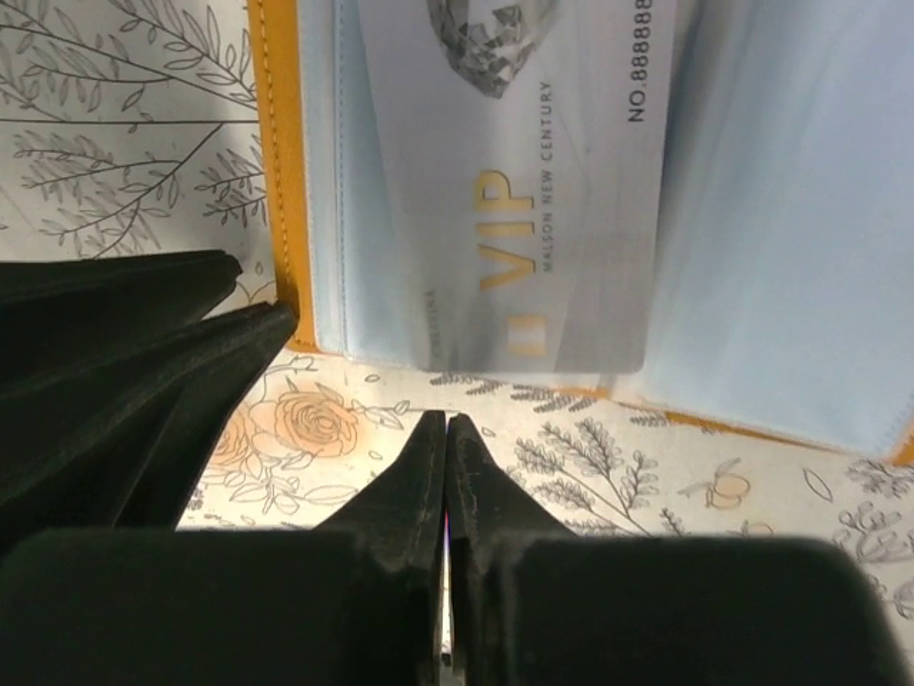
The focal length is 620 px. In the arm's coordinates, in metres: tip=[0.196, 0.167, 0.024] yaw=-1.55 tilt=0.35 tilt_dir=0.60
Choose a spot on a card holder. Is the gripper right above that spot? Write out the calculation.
Card holder: pixel (851, 235)
Where the gripper would land: (464, 375)
Error right in the image ≈ 0.078 m
Error up in the image ≈ 0.049 m
Image right, in the arm's axes = (cos(yaw), sin(yaw)) = (cos(-1.55), sin(-1.55)) = (0.021, -1.000)
Image up, in the arm's axes = (-sin(yaw), cos(yaw)) = (1.000, 0.021)
Move = error right × image right + error up × image up = 0.078 × (0.021, -1.000) + 0.049 × (1.000, 0.021) = (0.051, -0.077) m
Target = tip + move = (0.196, 0.167) + (0.051, -0.077) = (0.247, 0.090) m
Distance to move = √(0.051² + (-0.077)²) = 0.092 m
Lined up (within 0.02 m)? 0.092 ≥ 0.02, so no
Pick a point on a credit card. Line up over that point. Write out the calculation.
Credit card: pixel (519, 86)
Where the gripper would land: (464, 375)
Error right in the image ≈ 0.013 m
Error up in the image ≈ 0.076 m
Image right, in the arm's axes = (cos(yaw), sin(yaw)) = (cos(-1.55), sin(-1.55)) = (0.021, -1.000)
Image up, in the arm's axes = (-sin(yaw), cos(yaw)) = (1.000, 0.021)
Move = error right × image right + error up × image up = 0.013 × (0.021, -1.000) + 0.076 × (1.000, 0.021) = (0.076, -0.011) m
Target = tip + move = (0.196, 0.167) + (0.076, -0.011) = (0.272, 0.156) m
Distance to move = √(0.076² + (-0.011)²) = 0.077 m
Lined up to begin with (within 0.02 m)? 0.077 ≥ 0.02, so no
